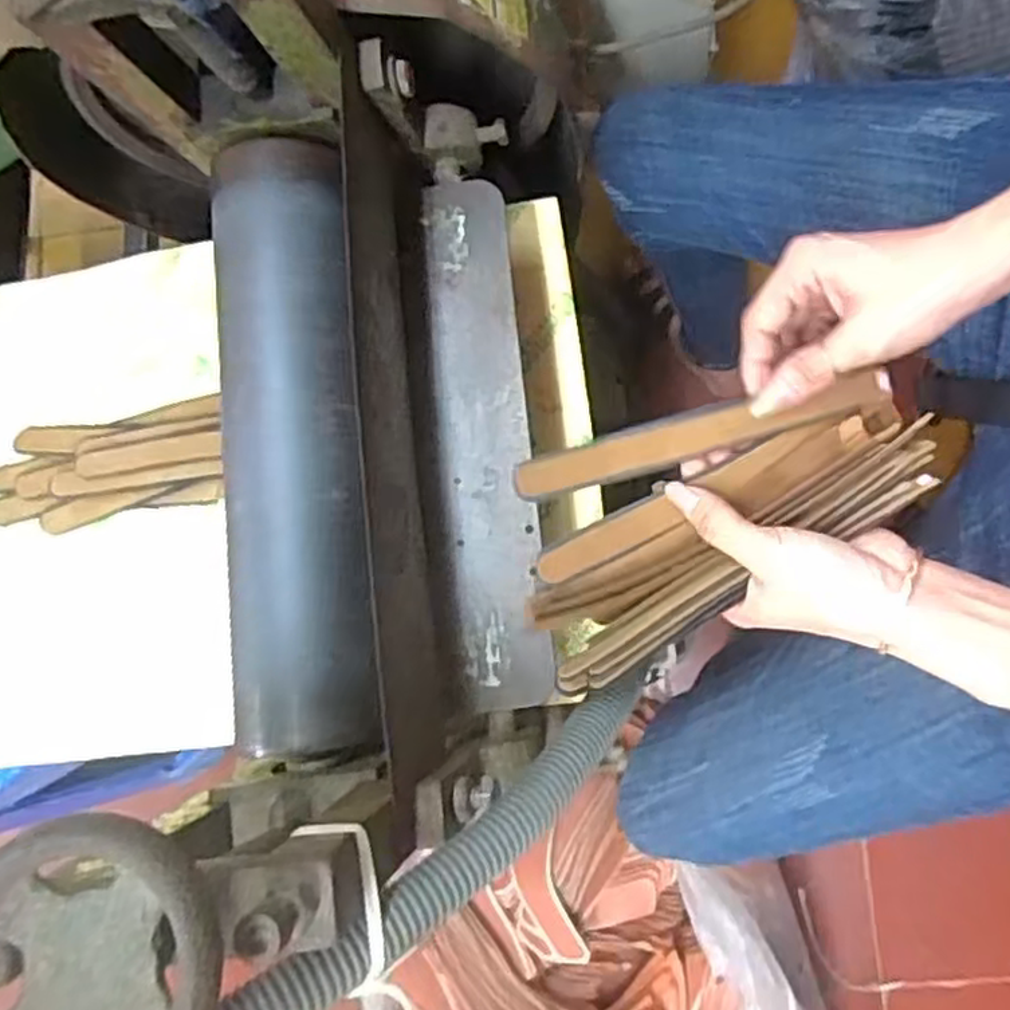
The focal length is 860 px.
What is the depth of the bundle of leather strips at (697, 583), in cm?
41.9
